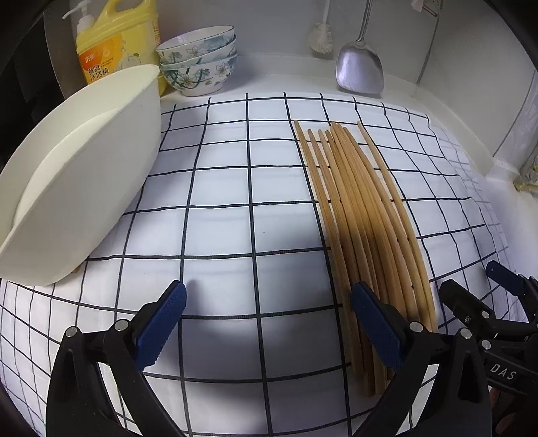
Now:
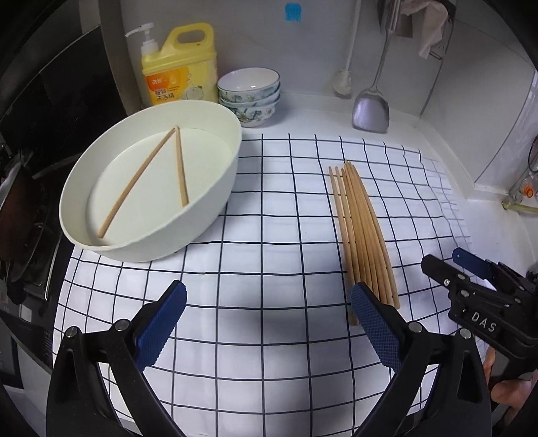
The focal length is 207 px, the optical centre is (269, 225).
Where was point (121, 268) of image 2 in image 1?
[33, 293]
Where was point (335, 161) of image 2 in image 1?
[316, 123]
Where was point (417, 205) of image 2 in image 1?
[438, 182]
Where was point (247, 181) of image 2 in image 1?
[178, 157]
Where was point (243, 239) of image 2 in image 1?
[155, 251]
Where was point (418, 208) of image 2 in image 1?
[440, 186]
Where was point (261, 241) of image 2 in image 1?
[182, 254]
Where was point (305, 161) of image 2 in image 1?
[269, 124]
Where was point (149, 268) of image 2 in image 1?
[52, 294]
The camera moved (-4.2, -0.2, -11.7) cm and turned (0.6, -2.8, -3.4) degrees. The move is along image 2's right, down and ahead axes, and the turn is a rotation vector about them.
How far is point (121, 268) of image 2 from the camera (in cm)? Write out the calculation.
Same point in image 1: (33, 293)
Lens distortion: too large to triangulate
Depth ≈ 21.7 cm
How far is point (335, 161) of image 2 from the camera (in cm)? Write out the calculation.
Same point in image 1: (316, 123)
Lens distortion: too large to triangulate
Depth ≈ 32.7 cm
